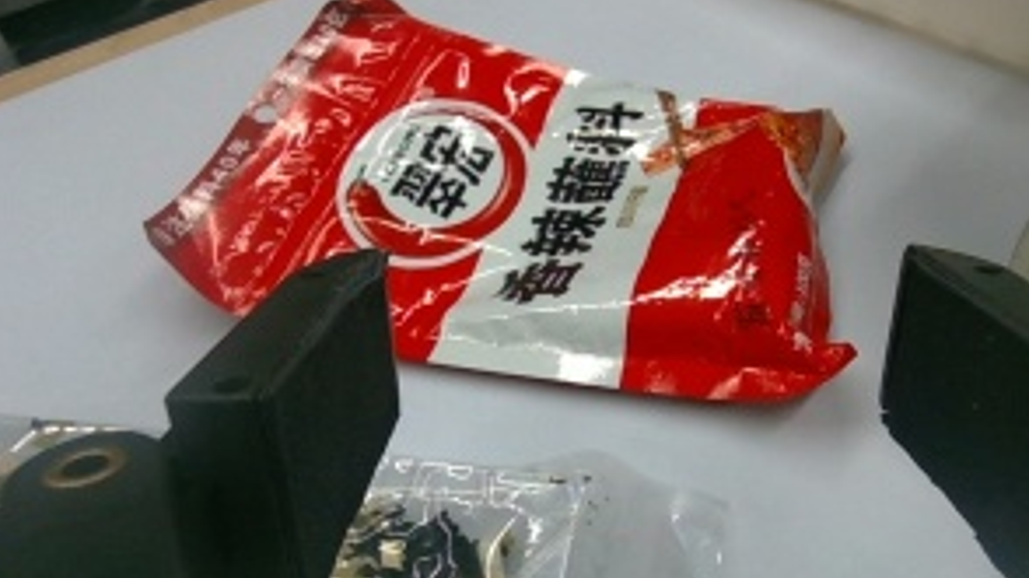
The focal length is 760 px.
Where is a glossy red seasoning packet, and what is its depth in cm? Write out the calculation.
Location: (519, 211)
Opposite edges: (231, 131), (829, 293)
Apparent size = sqrt((829 - 231)**2 + (293 - 131)**2) = 620 px
Real size ~ 21.1 cm
Depth = focal length * real size / apparent size = 760 * 21.1 / 620 = 25.9 cm
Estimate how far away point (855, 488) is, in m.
0.199
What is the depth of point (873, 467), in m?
0.203
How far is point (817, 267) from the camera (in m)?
0.232
